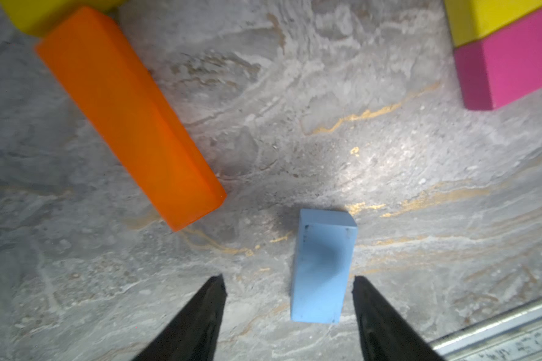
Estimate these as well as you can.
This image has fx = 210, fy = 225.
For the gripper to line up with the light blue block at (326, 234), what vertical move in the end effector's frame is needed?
up: 0.019 m
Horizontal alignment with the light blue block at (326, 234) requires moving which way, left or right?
right
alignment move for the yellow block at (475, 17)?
right: 0.070 m, up: 0.102 m
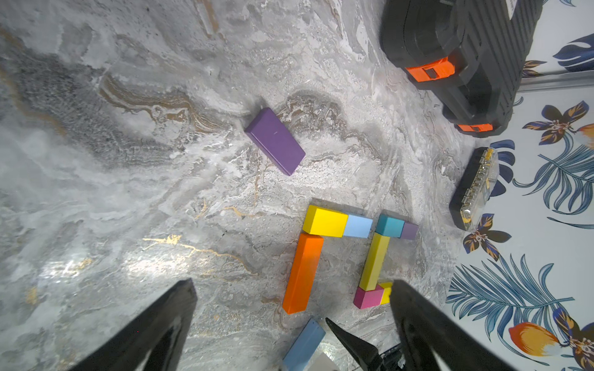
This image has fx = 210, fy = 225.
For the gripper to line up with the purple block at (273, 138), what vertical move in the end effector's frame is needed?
up: 0.031 m
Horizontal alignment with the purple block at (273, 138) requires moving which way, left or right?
left
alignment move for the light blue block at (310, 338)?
right: 0.025 m, down: 0.222 m
